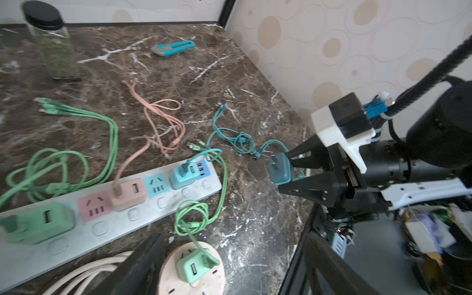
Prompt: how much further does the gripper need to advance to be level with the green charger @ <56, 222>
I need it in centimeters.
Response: Looks like 6.6 cm.

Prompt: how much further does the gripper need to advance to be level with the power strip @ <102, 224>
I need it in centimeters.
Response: Looks like 10.0 cm.

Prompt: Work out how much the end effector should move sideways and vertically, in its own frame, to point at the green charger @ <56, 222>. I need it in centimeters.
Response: To line the gripper up with the green charger @ <56, 222> in its own frame, it should move 19.0 cm left and 6.0 cm down.

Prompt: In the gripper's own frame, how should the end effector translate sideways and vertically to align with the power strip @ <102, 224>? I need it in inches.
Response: In the gripper's frame, pointing the fingers straight at the power strip @ <102, 224> calls for a shift of 7.1 in left and 4.1 in down.

